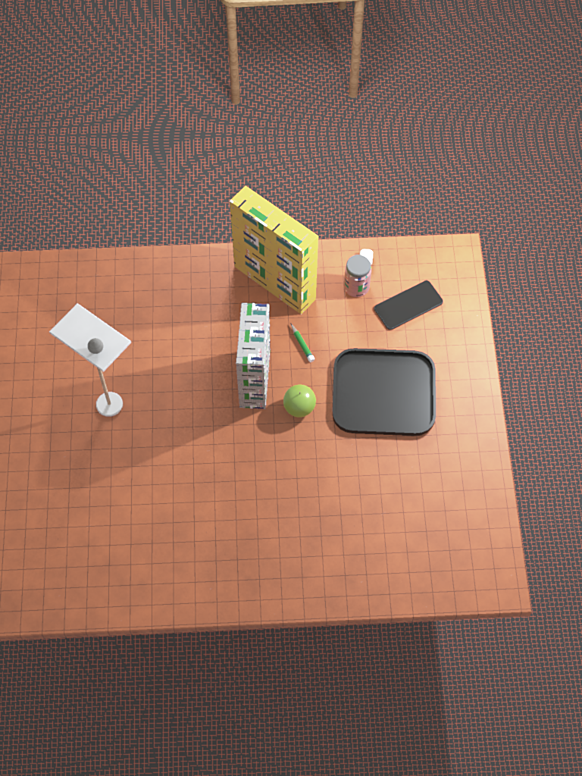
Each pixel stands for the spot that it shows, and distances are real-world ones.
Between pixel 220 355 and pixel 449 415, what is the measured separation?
0.546m

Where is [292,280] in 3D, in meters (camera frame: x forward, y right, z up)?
(2.832, 0.003, 0.244)

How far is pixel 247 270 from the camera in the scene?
9.695ft

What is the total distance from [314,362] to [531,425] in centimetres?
89.0

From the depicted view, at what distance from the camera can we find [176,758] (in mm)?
3072

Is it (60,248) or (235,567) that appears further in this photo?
(60,248)

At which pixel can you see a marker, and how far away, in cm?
[302, 344], 288.0 cm

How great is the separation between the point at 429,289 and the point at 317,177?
1.040m

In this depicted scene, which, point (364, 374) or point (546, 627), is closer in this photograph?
point (364, 374)

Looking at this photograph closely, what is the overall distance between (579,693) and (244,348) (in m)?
1.294

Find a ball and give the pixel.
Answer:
[95, 345]

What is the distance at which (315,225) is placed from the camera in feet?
12.445

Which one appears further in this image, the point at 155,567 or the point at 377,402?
the point at 377,402

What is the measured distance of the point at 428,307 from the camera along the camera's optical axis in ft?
9.619

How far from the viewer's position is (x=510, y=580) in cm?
263.7

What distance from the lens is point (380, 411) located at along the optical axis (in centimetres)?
281.4

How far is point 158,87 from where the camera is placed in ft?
13.243

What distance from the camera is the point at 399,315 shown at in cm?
292.1

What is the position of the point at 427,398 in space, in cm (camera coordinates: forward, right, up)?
(282.8, 31.1, -2.5)
